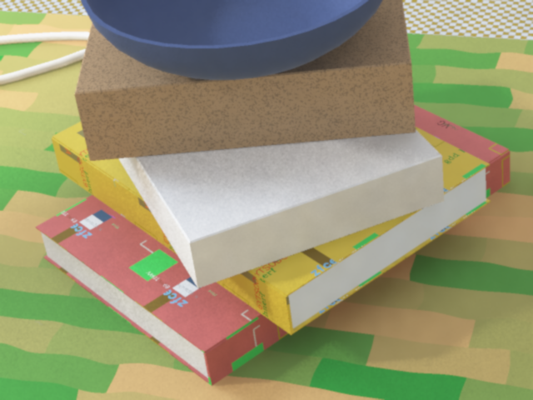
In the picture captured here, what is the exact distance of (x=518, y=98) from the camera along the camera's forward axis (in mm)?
942

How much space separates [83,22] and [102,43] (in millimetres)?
317

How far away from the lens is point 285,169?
0.755 meters

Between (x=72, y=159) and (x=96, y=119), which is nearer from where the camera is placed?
(x=96, y=119)

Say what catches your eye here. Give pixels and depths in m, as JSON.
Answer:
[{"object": "box", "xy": [249, 107], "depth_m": 0.760}]

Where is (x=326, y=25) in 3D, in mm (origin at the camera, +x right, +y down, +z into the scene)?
(31, -90, 693)

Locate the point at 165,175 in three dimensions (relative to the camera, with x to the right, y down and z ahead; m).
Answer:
(-0.058, -0.014, 0.764)

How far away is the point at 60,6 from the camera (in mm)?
2712

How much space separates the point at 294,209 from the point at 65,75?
371mm

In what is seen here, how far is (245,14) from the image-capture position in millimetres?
798

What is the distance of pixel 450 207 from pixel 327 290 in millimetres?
97

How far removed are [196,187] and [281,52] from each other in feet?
0.332

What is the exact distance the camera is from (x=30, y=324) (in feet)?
2.644

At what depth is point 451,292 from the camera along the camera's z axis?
0.786m

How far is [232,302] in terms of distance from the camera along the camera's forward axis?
0.762 meters

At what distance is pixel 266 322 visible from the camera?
0.756 metres

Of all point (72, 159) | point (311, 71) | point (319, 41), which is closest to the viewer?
point (319, 41)

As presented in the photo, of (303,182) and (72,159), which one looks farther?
(72,159)
